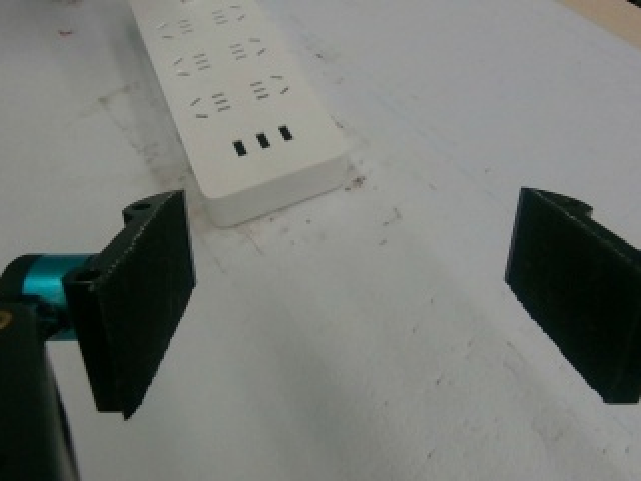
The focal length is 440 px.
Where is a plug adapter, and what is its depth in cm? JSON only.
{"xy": [265, 145], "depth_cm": 24.5}
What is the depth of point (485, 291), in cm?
23.3
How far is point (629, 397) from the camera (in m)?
0.082
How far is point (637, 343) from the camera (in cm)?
7.7
